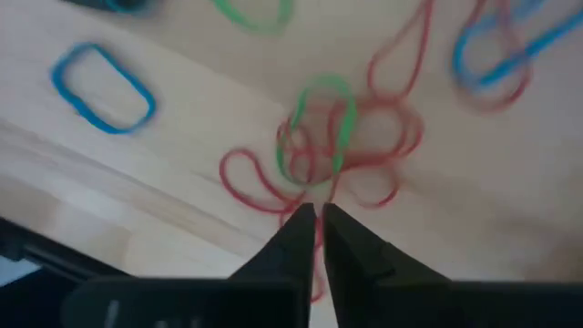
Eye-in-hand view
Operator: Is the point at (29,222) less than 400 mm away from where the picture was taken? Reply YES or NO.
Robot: YES.
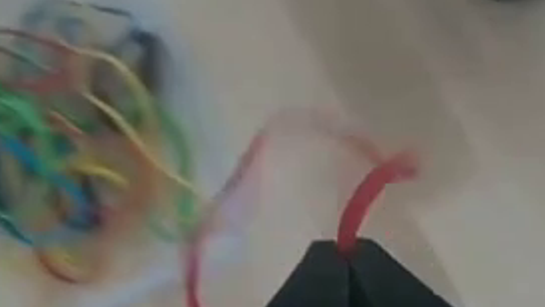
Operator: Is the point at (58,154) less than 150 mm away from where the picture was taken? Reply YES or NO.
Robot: NO.
